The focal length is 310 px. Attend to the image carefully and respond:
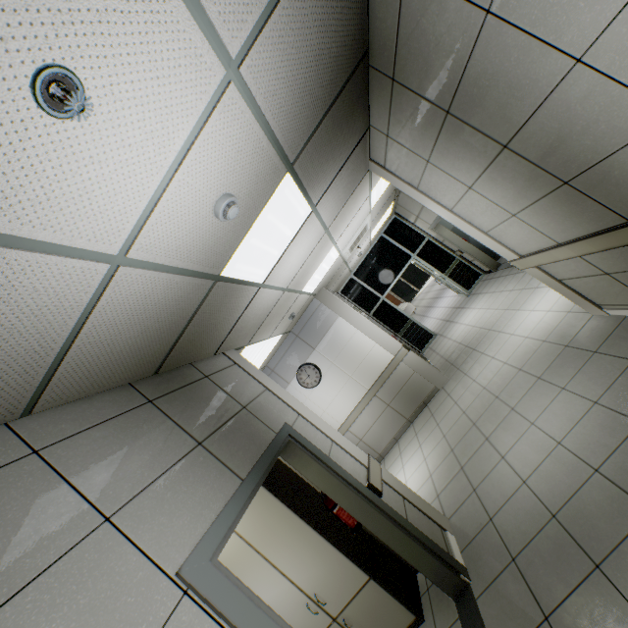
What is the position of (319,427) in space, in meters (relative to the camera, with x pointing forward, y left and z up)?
(3.66, -0.06, -1.32)

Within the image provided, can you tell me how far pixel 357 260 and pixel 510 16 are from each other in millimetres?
7905

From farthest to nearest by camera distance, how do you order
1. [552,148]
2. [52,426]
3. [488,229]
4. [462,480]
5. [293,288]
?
[293,288]
[462,480]
[488,229]
[552,148]
[52,426]

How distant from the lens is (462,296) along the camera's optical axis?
1007 centimetres

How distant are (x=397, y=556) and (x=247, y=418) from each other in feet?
8.13

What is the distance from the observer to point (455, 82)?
6.68 ft

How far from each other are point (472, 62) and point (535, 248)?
86.3 inches

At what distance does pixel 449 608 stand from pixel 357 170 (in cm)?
457

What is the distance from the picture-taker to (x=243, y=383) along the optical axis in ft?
11.5

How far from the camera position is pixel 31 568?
3.84 ft

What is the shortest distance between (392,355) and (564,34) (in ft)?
19.0

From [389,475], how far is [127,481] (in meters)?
2.94

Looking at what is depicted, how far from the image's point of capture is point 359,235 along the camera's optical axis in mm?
6473

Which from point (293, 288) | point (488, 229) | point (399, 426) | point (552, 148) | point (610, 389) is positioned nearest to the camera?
point (552, 148)

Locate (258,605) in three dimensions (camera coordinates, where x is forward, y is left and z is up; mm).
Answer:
(1525, 269, -1418)

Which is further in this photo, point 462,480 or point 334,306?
point 334,306

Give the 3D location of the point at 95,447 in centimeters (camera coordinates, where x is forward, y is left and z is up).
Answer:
(174, 121, -74)

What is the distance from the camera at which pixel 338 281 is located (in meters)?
8.55

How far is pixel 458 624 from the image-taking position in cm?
267

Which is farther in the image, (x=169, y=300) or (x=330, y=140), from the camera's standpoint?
(x=330, y=140)

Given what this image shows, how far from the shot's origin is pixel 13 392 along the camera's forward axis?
4.80 feet

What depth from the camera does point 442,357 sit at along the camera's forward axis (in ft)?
25.7

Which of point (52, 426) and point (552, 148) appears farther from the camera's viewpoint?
point (552, 148)
